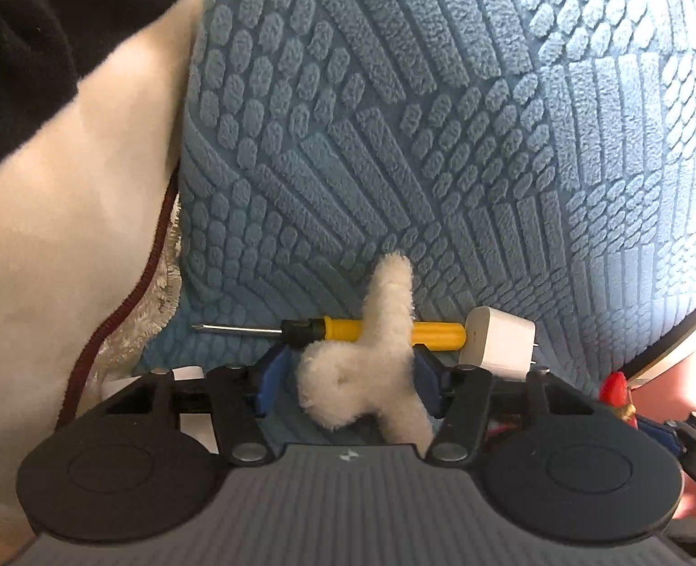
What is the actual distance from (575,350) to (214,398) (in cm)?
25.7

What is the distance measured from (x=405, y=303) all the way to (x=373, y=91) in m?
0.092

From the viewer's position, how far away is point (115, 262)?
0.317 ft

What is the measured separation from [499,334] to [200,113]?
20.4 cm

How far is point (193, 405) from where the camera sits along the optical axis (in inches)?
3.50

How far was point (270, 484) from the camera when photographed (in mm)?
52

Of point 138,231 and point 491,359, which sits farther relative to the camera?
point 491,359

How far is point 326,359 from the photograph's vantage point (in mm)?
145

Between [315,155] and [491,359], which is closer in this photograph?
[315,155]

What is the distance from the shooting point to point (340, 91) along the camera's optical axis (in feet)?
0.396

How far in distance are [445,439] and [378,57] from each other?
12.7cm

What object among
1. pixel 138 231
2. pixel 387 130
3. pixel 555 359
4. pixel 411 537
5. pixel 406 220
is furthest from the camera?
pixel 555 359

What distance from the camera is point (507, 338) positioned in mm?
202

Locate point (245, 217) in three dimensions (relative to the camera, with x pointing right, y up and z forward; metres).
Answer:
(-0.047, 0.030, 0.150)

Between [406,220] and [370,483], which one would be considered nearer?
[370,483]

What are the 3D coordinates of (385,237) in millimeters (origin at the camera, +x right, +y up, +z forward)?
(19, 23, 173)

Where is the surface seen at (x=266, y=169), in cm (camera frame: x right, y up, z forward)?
(-3.5, 4.8, 13.7)

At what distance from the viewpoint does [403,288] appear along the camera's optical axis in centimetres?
15.4

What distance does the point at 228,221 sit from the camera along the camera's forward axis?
150 millimetres

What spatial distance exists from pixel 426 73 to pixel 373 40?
25 millimetres

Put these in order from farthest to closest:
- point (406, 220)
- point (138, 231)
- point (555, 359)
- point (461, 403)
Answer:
point (555, 359) → point (406, 220) → point (138, 231) → point (461, 403)

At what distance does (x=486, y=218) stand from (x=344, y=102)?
0.303ft

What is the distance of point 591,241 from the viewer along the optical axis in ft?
0.544
